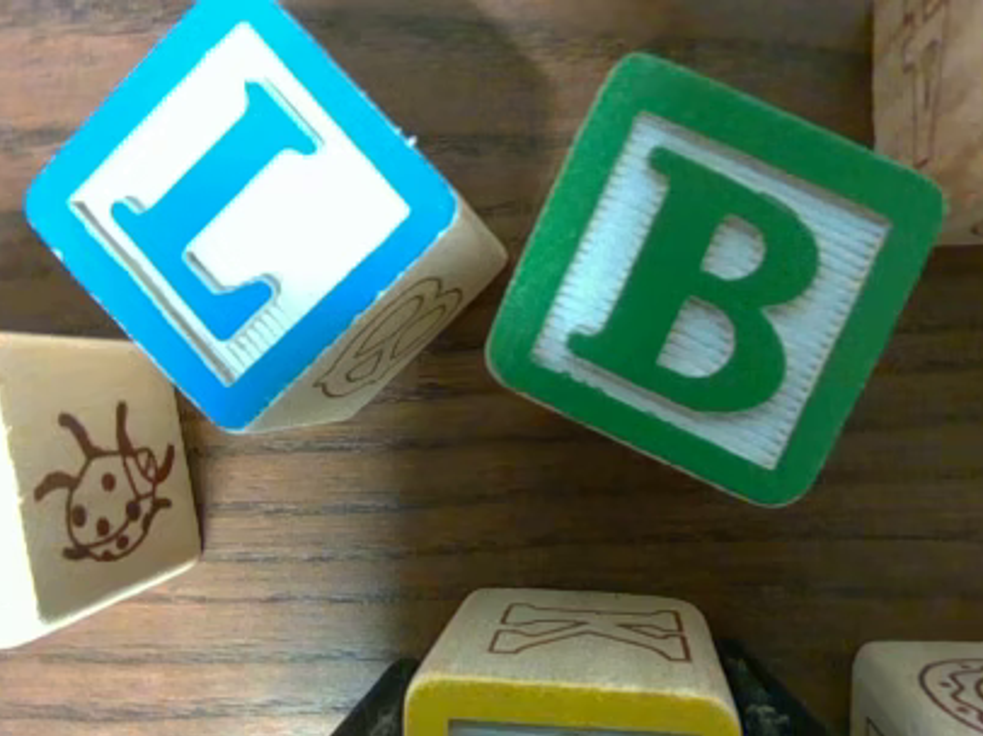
**For someone standing across from the camera and looking straight back at it, is the blue block @ (197, 216) to the left or right of the yellow-edged block @ (572, 734)?
[A] left [B] right**
B

**If a text caption were centered exactly between the blue block @ (197, 216) and the yellow-edged block @ (572, 734), on which side of the caption would the yellow-edged block @ (572, 734) be: right or left?
[A] right [B] left**
A

